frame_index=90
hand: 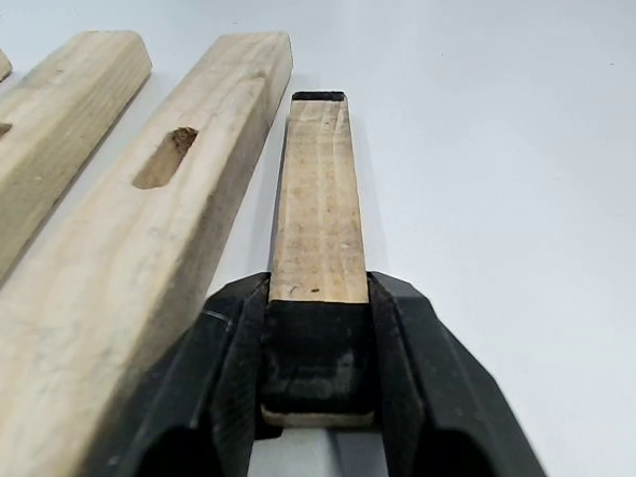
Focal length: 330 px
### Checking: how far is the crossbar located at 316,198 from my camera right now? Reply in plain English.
The crossbar located at 316,198 has a depth from the camera of 4.5 in.

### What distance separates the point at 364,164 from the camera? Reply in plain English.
The distance from the camera to the point at 364,164 is 5.4 in.

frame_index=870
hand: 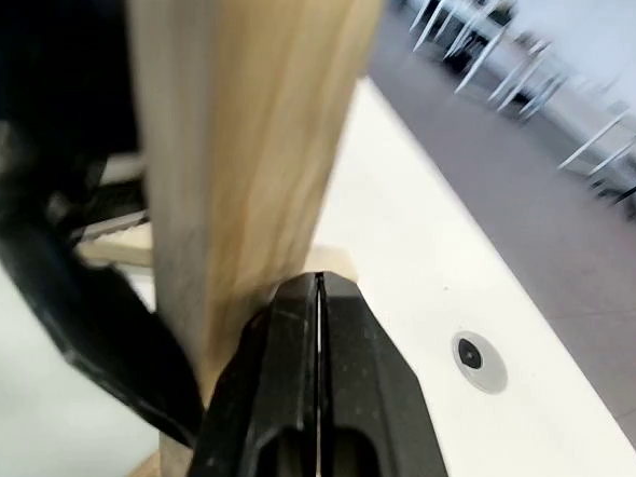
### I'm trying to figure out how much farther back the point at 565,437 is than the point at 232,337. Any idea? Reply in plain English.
The additional distance from the camera to the point at 565,437, beyond the point at 232,337, is 7.6 in.

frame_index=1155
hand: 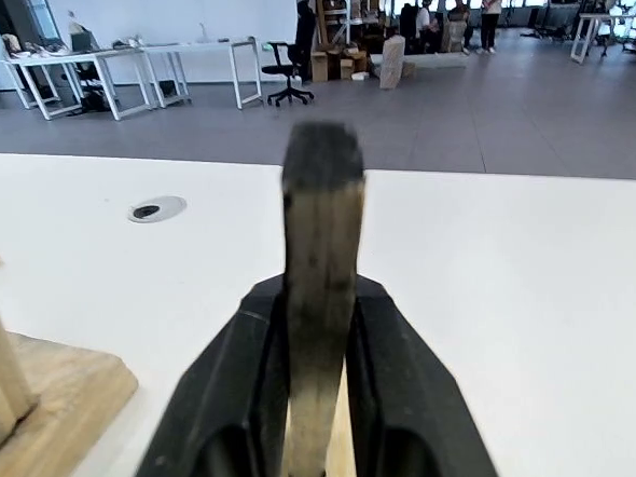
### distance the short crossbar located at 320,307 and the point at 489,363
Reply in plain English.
The actual distance between the short crossbar located at 320,307 and the point at 489,363 is close to 5.9 in.

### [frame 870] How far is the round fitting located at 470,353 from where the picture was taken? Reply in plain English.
Along the camera's viewing axis, the round fitting located at 470,353 is 11.7 in out.

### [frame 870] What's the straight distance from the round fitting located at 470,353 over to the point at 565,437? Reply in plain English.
The straight-line distance between the round fitting located at 470,353 and the point at 565,437 is 4.1 in.

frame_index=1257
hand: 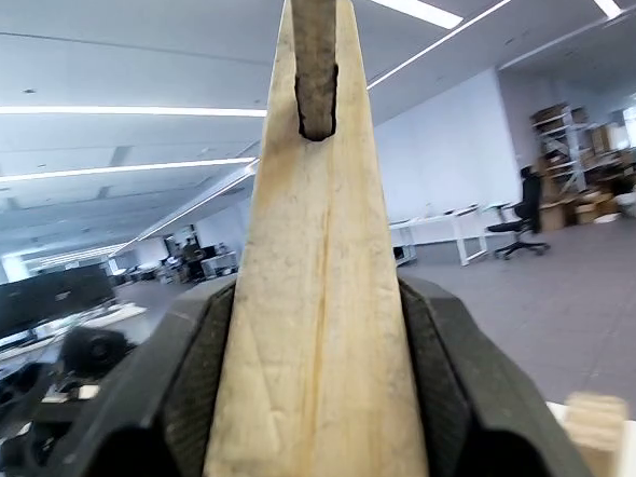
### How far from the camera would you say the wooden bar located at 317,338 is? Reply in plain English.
In camera coordinates, the wooden bar located at 317,338 has a depth of 2.8 in.

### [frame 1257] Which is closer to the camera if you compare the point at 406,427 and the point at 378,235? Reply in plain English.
Of the two, the point at 406,427 and the point at 378,235, the one nearest the camera is the point at 406,427.

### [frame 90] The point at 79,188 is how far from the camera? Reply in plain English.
The point at 79,188 appears at a camera distance of 5.1 in.

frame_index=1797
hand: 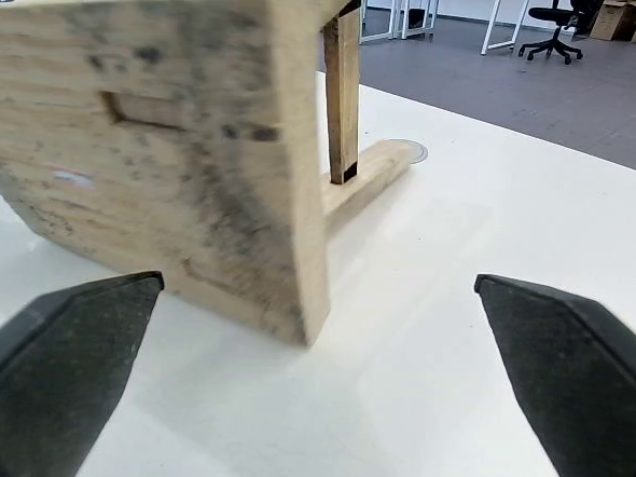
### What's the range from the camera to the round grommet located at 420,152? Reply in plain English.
By my estimate, the round grommet located at 420,152 is 13.6 in from the camera.

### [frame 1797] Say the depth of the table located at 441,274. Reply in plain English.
The table located at 441,274 appears at a camera distance of 8.3 in.

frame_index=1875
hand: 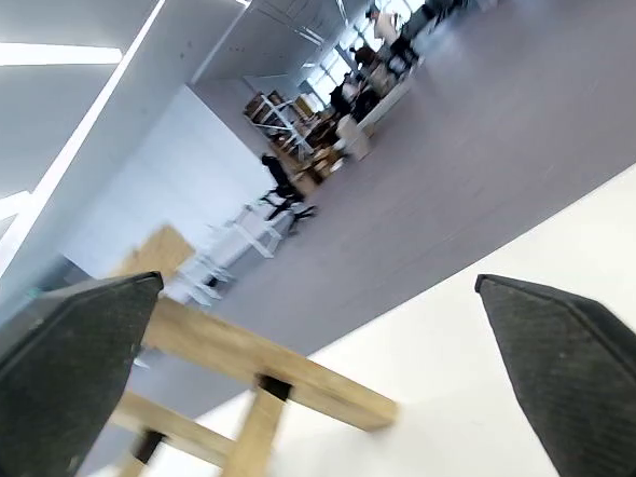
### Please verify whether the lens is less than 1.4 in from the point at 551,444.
no

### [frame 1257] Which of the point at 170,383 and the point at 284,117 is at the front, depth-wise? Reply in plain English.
Looking at the point at 170,383 and the point at 284,117, the camera sits closer to the point at 170,383.

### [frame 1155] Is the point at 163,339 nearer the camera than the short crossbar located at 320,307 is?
no

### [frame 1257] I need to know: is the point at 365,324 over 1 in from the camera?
yes

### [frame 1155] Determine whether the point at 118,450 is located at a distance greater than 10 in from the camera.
no

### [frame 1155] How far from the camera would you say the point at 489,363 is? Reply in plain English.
From the lens, the point at 489,363 is about 6.8 in away.

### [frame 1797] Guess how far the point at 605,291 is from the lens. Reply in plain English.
In camera coordinates, the point at 605,291 has a depth of 7.7 in.

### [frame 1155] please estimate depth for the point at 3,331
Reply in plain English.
Looking through the camera, the point at 3,331 is about 4.7 in away.

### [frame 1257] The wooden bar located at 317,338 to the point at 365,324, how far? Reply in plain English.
The distance separating the wooden bar located at 317,338 and the point at 365,324 is roughly 0.5 in.

